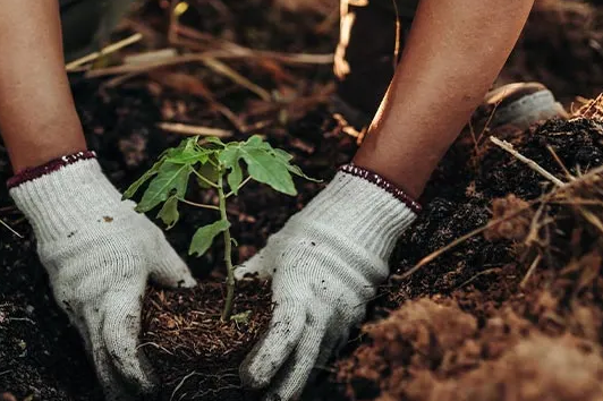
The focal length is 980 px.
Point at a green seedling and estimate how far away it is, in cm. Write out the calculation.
Location: (217, 178)
Edge pixels: (137, 210), (289, 155)
Size in the image = √((289 − 137)² + (210 − 155)²) = 162 px
True size ≈ 11.1 cm
Distance = focal length × true size ÷ size in the image = 980 × 11.1 ÷ 162 = 67.1 cm
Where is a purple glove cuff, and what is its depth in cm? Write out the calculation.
Location: (50, 167)
Edge pixels: (8, 182), (94, 152)
Size in the image = √((94 − 8)² + (182 − 152)²) = 91 px
True size ≈ 7.3 cm
Distance = focal length × true size ÷ size in the image = 980 × 7.3 ÷ 91 = 78.6 cm
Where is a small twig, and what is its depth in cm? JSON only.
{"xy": [511, 214], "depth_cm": 65.1}
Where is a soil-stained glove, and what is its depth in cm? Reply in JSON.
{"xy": [100, 269], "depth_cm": 75.6}
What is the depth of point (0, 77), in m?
0.775
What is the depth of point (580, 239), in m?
0.643
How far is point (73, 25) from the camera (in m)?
1.019
